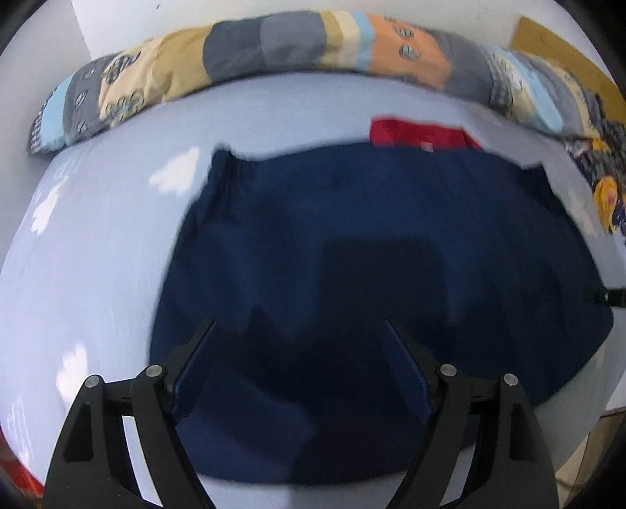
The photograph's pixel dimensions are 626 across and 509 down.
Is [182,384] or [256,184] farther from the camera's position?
[256,184]

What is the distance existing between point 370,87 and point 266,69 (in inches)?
7.90

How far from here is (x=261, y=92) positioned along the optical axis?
13.74 inches

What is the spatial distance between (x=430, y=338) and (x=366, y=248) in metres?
0.084

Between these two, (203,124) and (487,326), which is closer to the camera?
(487,326)

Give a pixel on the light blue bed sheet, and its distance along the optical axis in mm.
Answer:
[97, 255], 227 mm

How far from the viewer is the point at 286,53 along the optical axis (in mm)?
322

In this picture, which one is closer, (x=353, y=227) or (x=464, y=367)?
(x=464, y=367)

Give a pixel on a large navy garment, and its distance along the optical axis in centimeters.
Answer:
(352,235), 18.8 centimeters

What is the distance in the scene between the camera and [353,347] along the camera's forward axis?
0.487ft

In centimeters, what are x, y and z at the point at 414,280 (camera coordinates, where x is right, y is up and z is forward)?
(8.3, -1.9, 16.6)

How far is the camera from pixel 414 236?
18.4cm

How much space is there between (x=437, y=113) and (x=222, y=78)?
40.2 centimetres

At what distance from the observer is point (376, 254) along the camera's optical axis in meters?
0.180

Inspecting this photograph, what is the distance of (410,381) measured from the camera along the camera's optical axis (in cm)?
7.6

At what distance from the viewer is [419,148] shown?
23.8 cm

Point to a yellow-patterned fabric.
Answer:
(607, 203)

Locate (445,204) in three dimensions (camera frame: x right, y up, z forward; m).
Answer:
(0.134, 0.048, 0.197)

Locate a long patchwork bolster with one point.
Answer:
[273,47]

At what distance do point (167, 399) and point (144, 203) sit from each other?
10.77 inches

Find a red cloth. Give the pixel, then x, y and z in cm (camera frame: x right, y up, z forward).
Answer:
(415, 134), at (14.7, 15.9, 26.5)

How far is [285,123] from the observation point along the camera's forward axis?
30.3 cm
